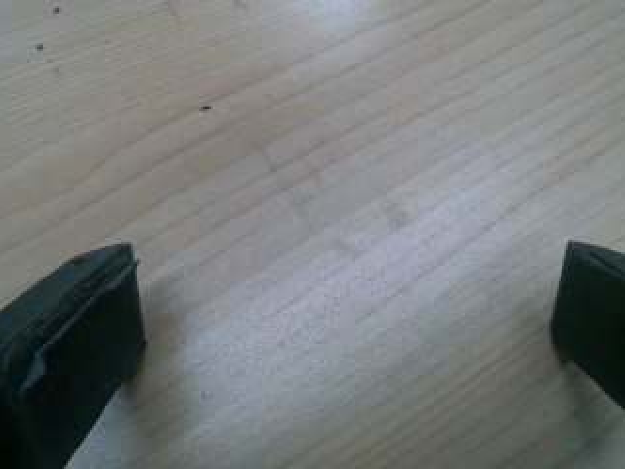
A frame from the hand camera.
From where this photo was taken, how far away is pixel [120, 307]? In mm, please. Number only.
76
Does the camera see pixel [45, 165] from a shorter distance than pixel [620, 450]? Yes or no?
No.
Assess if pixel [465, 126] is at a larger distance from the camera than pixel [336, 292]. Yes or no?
Yes.
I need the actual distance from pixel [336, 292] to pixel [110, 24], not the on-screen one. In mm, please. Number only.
118
